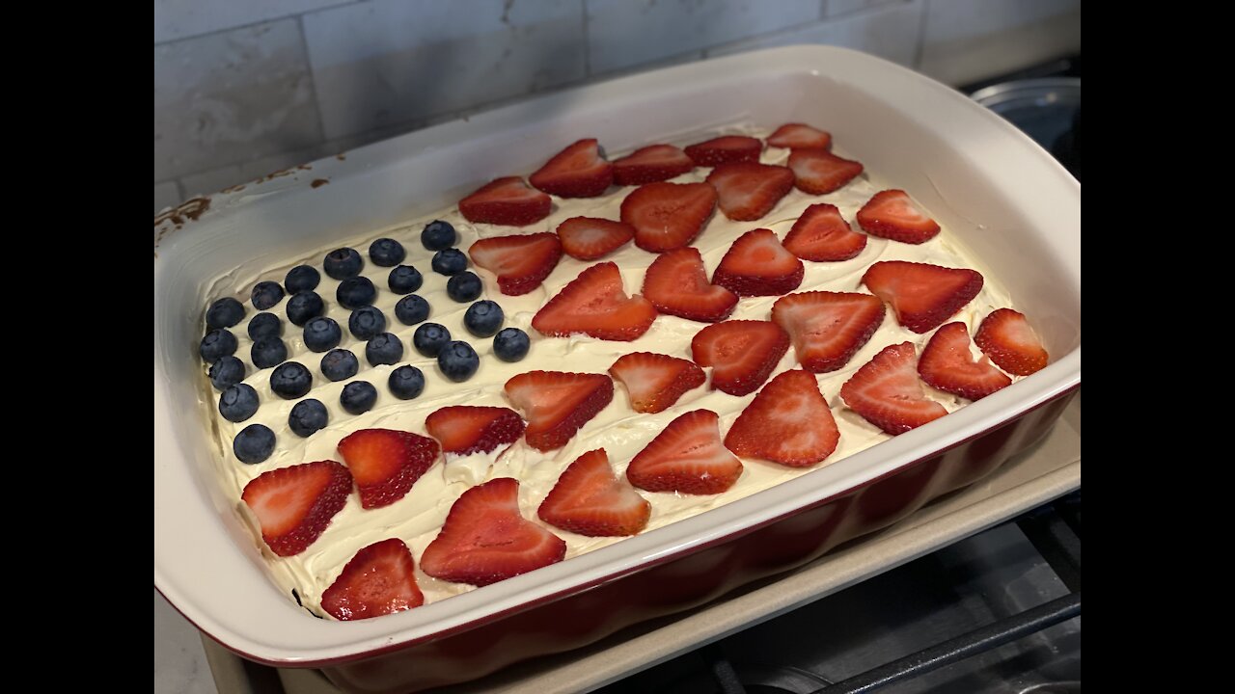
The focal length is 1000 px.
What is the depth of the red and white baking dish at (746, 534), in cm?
41.3
